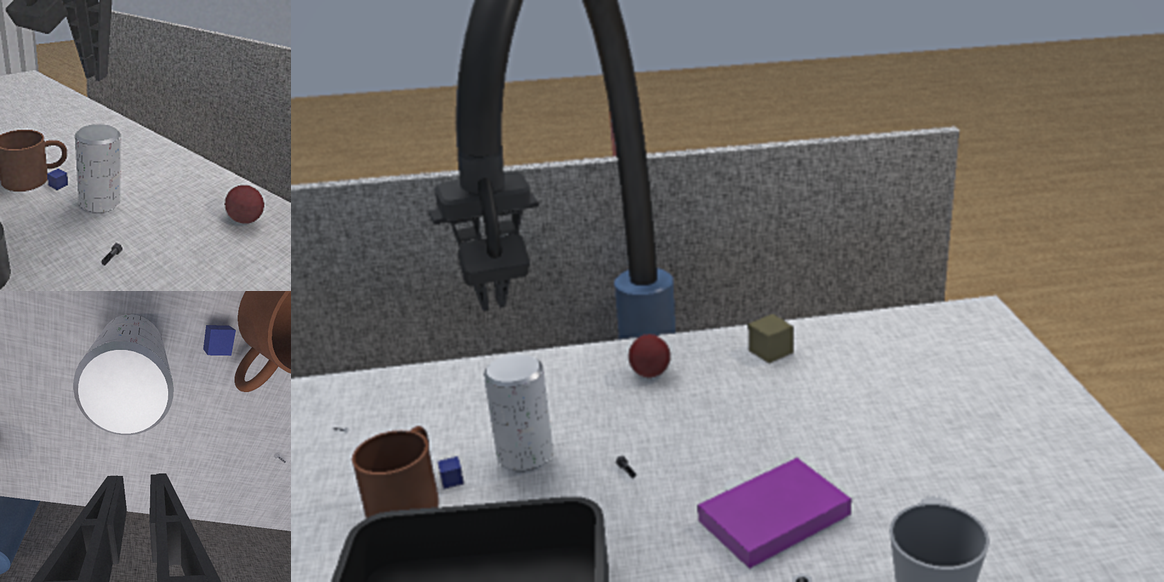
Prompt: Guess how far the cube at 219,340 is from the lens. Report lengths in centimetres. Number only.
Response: 24.5

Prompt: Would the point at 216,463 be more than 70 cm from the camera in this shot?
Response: No

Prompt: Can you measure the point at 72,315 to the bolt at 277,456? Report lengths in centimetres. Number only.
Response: 29.8

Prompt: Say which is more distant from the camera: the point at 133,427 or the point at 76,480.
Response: point at 76,480

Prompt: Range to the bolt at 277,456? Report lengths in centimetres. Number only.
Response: 33.9

